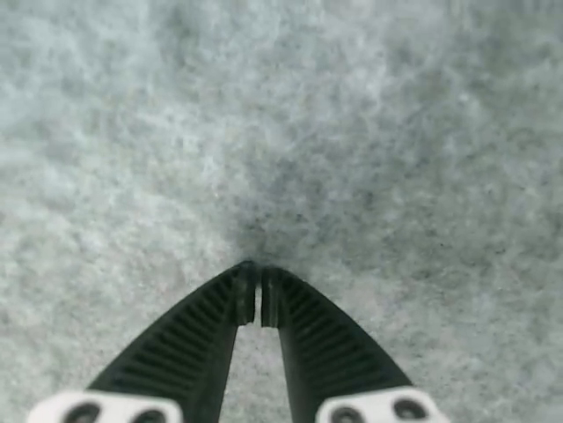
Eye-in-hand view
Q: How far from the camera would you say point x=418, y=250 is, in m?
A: Around 0.116 meters.
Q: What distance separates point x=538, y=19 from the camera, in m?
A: That's 0.091 meters.
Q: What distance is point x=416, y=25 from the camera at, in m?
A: 0.092 meters.
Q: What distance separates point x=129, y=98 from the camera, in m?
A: Close to 0.099 meters.
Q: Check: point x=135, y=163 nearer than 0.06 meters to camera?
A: no
